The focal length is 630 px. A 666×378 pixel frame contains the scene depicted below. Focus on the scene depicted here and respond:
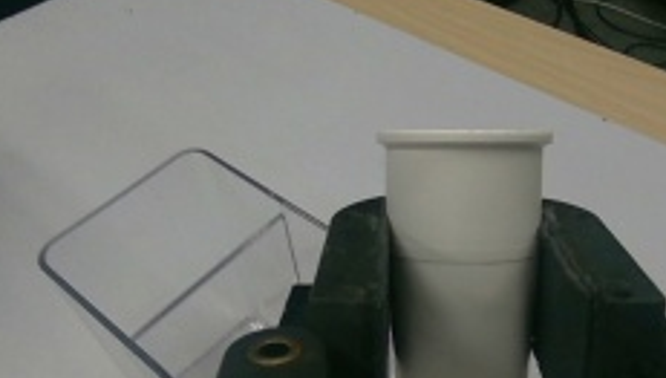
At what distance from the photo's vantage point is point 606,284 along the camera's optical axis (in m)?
0.072

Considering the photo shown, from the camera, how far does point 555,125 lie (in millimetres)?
360

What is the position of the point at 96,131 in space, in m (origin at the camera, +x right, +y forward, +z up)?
(-0.142, 0.401, 0.035)

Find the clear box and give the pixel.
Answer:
[171, 284]

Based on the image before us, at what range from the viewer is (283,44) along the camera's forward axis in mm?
446

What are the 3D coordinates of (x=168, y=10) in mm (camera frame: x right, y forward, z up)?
(-121, 492, 134)

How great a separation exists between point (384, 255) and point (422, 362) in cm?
1.8

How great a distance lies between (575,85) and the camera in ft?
1.362

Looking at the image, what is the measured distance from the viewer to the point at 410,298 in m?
0.090

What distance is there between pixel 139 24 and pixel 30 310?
246 mm

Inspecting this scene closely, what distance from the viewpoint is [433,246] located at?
8.8cm

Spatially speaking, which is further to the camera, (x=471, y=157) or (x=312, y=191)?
(x=312, y=191)

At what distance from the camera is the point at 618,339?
6.9 cm

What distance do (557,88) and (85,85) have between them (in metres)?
0.315

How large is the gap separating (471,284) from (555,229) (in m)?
0.015

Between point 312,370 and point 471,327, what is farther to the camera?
point 471,327

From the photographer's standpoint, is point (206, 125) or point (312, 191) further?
point (206, 125)

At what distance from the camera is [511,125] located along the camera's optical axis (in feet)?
1.195

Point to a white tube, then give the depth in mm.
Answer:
[459, 304], 87 mm
